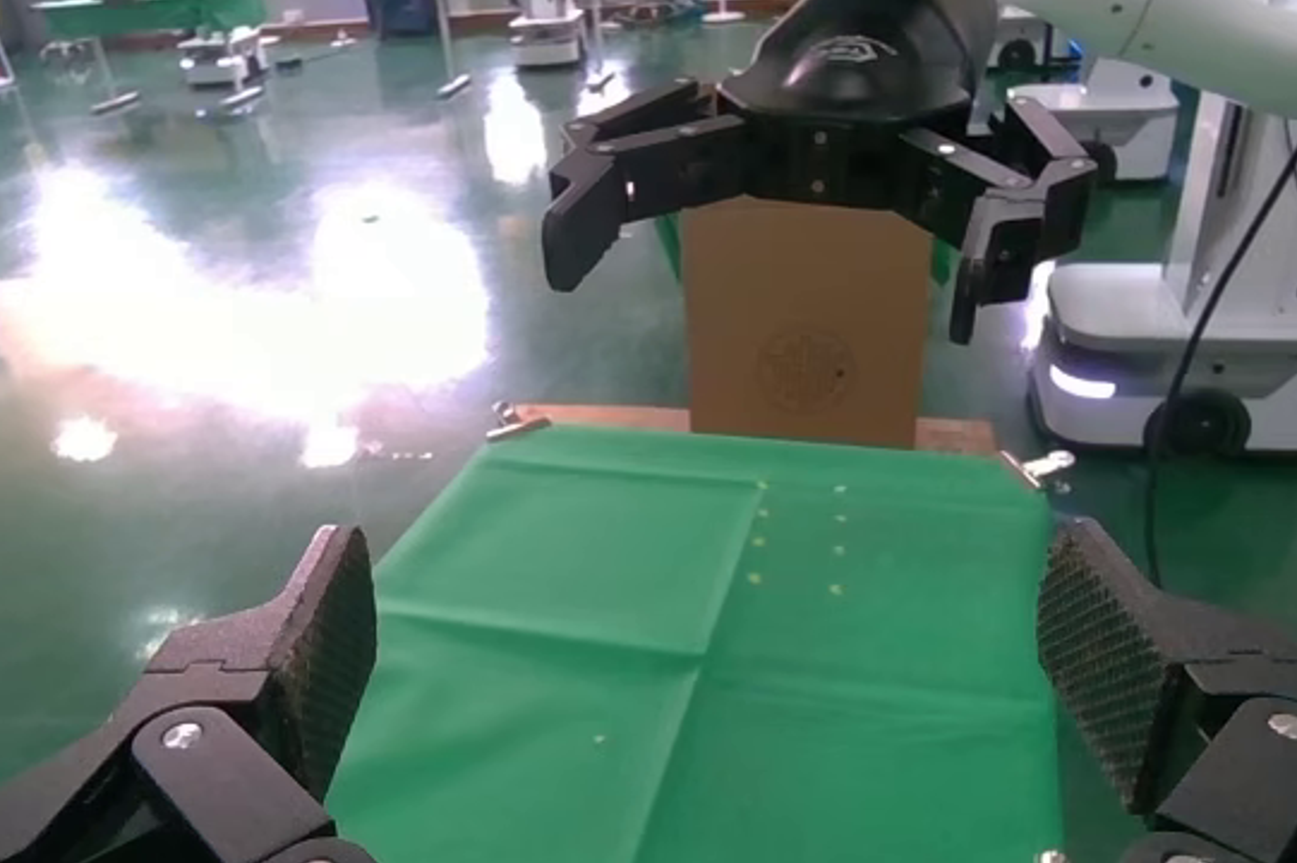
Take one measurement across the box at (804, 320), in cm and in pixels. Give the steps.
True size ≈ 32.7 cm
Edges: (686, 311), (927, 331)
Size in the image = √((927 - 686)² + (331 - 311)²) = 242 px
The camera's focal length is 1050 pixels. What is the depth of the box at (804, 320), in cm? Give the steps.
Depth = focal length × true size / size in the image = 1050 × 32.7 / 242 = 141.9 cm
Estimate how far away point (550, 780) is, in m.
0.67
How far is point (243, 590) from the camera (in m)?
1.84
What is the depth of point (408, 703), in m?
0.72
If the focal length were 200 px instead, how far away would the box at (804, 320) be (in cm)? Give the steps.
Depth = focal length × true size / size in the image = 200 × 32.7 / 242 = 27.0 cm
